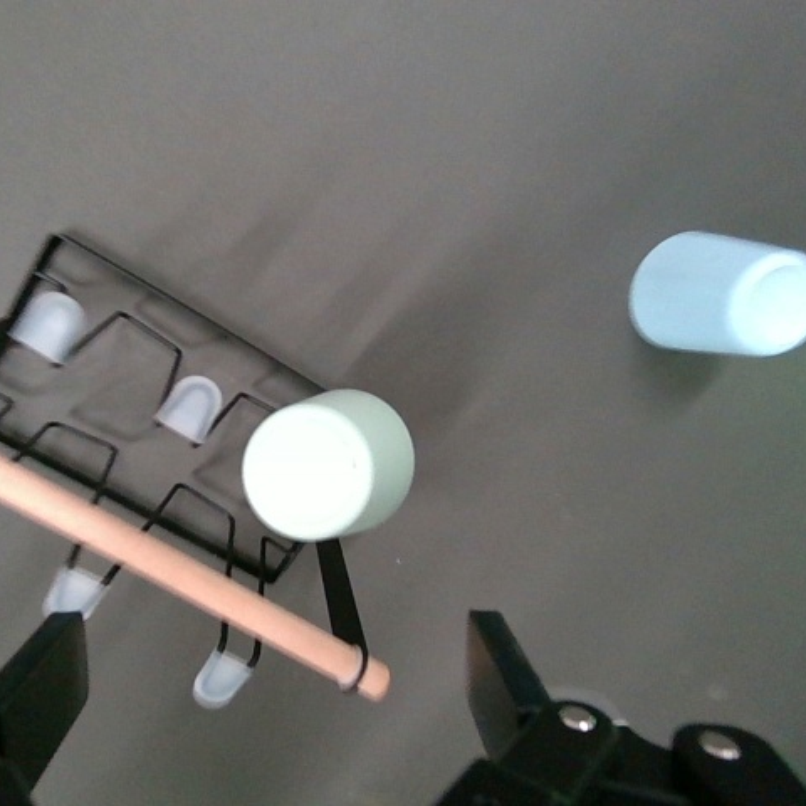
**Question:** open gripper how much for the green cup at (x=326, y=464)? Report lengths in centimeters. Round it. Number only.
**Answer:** 6

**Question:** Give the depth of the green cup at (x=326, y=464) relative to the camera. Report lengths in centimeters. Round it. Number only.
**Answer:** 26

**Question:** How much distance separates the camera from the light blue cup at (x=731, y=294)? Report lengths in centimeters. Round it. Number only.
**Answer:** 35

